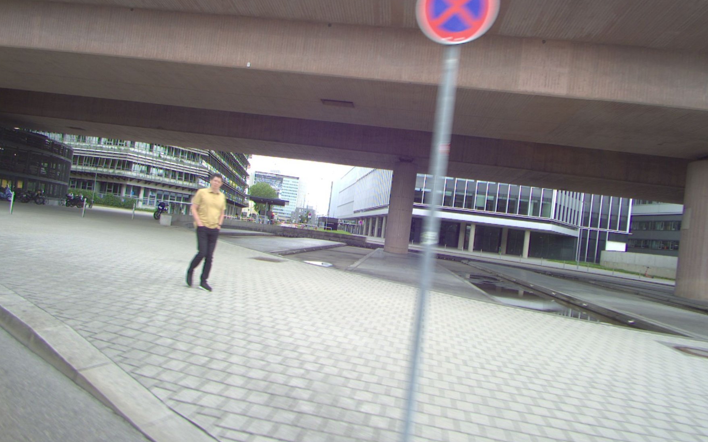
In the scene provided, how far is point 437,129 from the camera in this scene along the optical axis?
2.25 metres

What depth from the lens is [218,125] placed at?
3423cm

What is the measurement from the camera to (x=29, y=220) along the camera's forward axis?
1530 cm

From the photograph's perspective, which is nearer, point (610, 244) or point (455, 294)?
point (455, 294)

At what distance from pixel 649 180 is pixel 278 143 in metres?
29.4

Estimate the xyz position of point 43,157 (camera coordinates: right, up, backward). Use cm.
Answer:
(-3084, 604, -4028)

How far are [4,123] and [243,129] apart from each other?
2806cm

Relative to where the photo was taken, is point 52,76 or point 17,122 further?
point 17,122

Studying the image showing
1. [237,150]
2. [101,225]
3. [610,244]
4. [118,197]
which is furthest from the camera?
[118,197]

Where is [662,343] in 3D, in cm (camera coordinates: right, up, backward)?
(556, -212, -700)

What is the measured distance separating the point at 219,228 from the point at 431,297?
4.78m

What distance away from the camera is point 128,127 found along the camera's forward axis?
35.5 meters

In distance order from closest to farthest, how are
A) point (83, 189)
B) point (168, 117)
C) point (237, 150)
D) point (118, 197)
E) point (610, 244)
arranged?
point (168, 117) < point (237, 150) < point (610, 244) < point (118, 197) < point (83, 189)

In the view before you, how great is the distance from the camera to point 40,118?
1434 inches

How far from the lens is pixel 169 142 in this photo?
40206 mm

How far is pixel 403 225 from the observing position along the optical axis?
32.1 m

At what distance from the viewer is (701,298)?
791 inches

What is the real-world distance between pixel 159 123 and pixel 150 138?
4801mm

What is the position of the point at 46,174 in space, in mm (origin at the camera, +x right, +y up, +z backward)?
(-31749, 4586, -41762)

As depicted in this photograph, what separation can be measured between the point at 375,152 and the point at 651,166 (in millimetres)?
21315

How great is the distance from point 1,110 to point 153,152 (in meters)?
39.9

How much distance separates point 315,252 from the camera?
972 inches

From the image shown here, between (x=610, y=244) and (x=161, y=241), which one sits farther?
(x=610, y=244)
